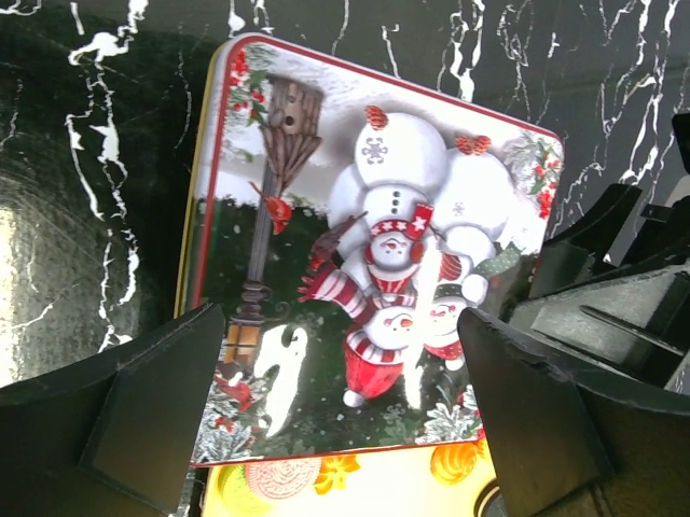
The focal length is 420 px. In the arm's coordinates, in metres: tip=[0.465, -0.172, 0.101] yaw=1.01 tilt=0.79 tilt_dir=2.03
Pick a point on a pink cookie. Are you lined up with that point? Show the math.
Pink cookie: pixel (284, 478)
Where the gripper would land if lowered straight down: (314, 299)
Offset right in the image: about 0.001 m
Offset up in the image: about -0.121 m
Image right, in the arm's axes = (cos(yaw), sin(yaw)) = (cos(1.01), sin(1.01)) = (0.532, 0.847)
Image up, in the arm's axes = (-sin(yaw), cos(yaw)) = (-0.847, 0.532)
Move = offset right * image right + offset up * image up = 0.001 * (0.532, 0.847) + (-0.121) * (-0.847, 0.532) = (0.103, -0.064) m
Goal = tip + move = (0.465, -0.172) + (0.103, -0.064) = (0.568, -0.236) m
Distance to move = sqrt(0.103^2 + (-0.064)^2) = 0.121 m
Lined up (within 0.02 m)? 0.121 >= 0.02, so no
